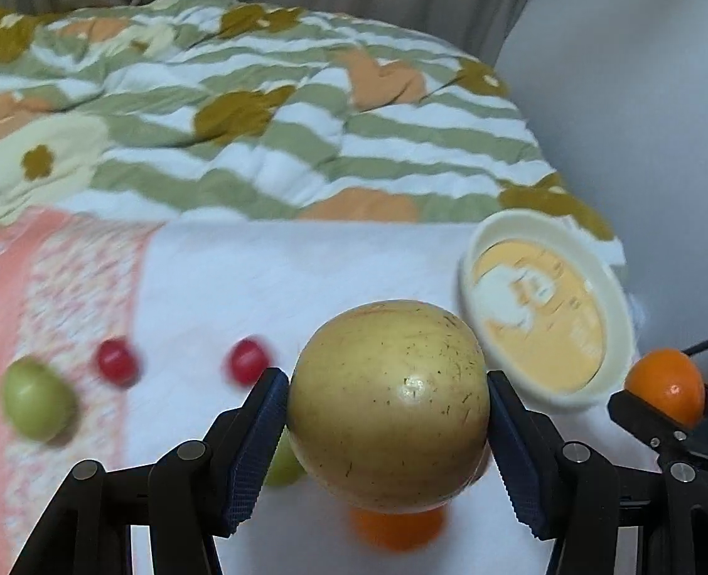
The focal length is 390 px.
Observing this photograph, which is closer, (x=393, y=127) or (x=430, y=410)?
(x=430, y=410)

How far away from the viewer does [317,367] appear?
0.10m

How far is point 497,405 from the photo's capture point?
90mm

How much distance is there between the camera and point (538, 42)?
3.062ft

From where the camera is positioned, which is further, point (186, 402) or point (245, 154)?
point (245, 154)

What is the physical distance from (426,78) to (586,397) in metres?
0.81

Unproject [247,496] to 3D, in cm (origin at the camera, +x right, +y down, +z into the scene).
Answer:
(-2.4, 4.5, 7.4)

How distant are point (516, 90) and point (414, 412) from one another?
1305 millimetres

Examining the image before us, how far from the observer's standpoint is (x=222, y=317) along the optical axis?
0.891 feet

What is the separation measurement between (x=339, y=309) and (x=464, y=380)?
0.690 feet

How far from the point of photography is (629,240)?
2.435 feet

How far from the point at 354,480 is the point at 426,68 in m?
0.97

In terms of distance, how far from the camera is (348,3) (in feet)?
3.45

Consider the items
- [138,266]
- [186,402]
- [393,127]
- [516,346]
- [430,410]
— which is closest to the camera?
[430,410]

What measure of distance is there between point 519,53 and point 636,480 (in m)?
1.35

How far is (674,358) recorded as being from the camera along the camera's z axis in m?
0.15

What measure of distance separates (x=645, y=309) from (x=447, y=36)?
46.07 inches

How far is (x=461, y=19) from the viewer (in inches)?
44.89

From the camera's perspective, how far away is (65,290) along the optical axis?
0.24 m

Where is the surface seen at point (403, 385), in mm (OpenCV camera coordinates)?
(11, 22, 86)

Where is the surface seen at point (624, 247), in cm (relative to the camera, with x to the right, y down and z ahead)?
(64.4, -9.3, 75.9)

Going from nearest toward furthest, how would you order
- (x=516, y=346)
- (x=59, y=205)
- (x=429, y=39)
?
(x=516, y=346), (x=59, y=205), (x=429, y=39)

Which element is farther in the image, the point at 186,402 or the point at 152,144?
the point at 152,144
